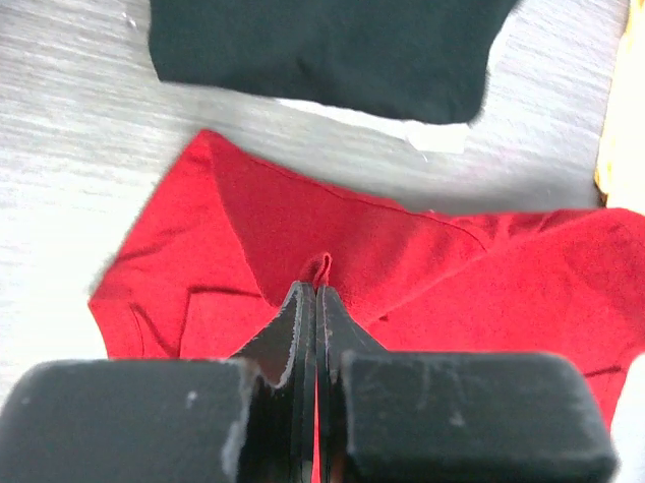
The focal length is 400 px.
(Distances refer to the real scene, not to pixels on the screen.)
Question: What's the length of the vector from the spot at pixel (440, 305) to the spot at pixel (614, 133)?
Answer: 25.2 cm

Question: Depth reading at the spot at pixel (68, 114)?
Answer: 25.6 cm

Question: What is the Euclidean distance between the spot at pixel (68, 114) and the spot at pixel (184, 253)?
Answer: 11.7 cm

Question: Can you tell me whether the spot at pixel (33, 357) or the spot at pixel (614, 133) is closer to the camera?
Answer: the spot at pixel (33, 357)

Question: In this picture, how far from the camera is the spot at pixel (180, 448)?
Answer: 2.9 cm

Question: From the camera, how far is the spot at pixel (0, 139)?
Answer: 24.8 cm

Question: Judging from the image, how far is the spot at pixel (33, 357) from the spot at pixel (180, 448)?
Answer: 33.5 cm

